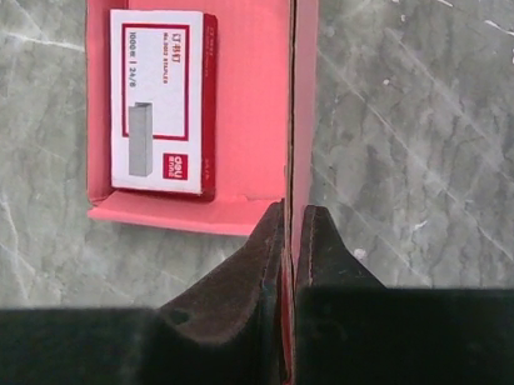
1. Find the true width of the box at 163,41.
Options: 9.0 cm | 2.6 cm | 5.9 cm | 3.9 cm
3.9 cm
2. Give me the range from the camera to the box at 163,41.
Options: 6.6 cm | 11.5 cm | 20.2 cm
20.2 cm
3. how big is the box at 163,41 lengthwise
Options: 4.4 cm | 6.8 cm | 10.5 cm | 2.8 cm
6.8 cm
